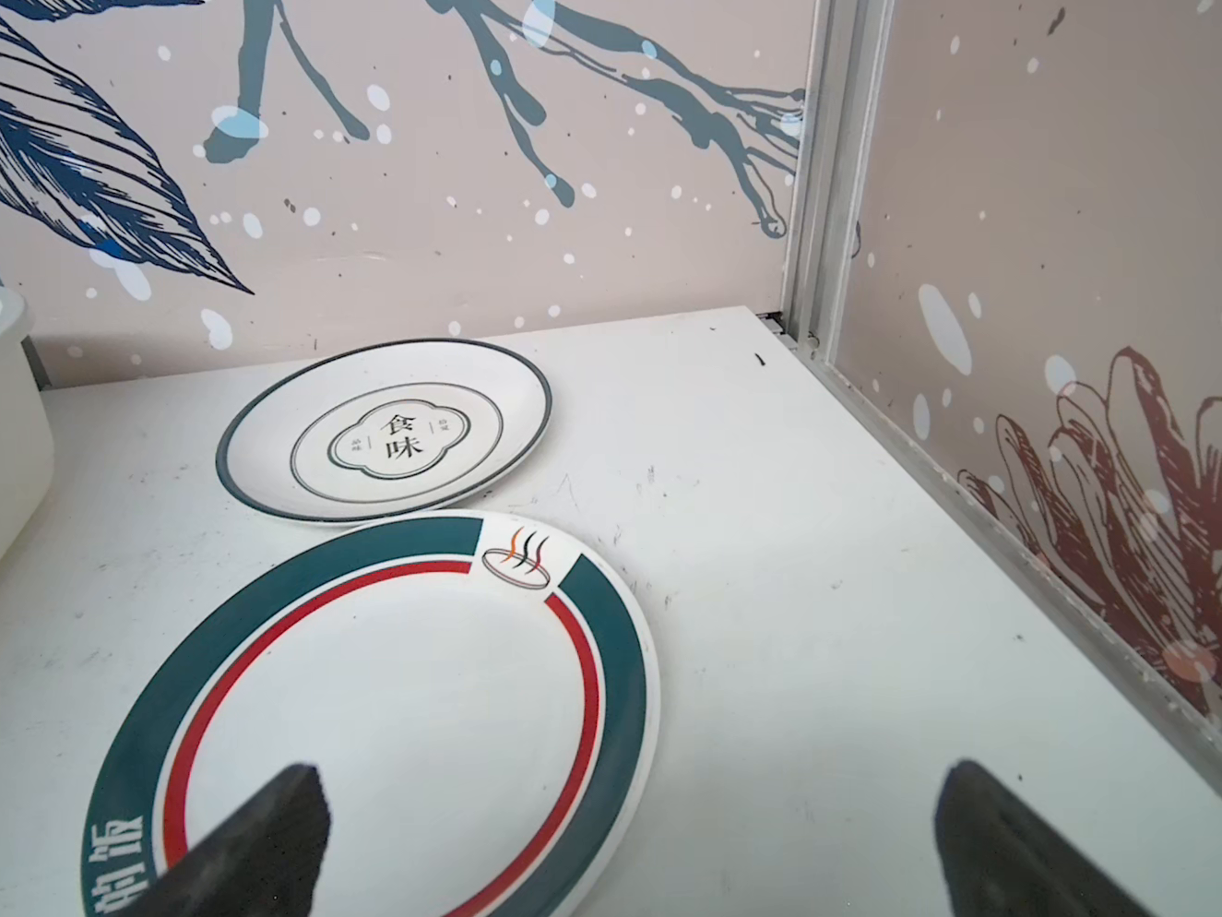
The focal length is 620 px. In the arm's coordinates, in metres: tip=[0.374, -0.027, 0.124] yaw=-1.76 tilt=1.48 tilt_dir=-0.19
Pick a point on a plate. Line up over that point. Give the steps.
Plate: at (435, 660)
Where the gripper would land: below the picture
Error right in the picture ≈ -0.082 m
Error up in the picture ≈ 0.115 m
Picture right, in the arm's axes = (cos(yaw), sin(yaw)) = (cos(-1.76), sin(-1.76)) = (-0.188, -0.982)
Picture up, in the arm's axes = (-sin(yaw), cos(yaw)) = (0.982, -0.188)
Move = error right × picture right + error up × picture up = -0.082 × (-0.188, -0.982) + 0.115 × (0.982, -0.188) = (0.128, 0.059) m
Target = tip + move = (0.374, -0.027) + (0.128, 0.059) = (0.502, 0.032) m
Length of the move = √(0.128² + 0.059²) = 0.141 m
Lined up before moving (within 0.02 m)? 0.141 ≥ 0.02, so no
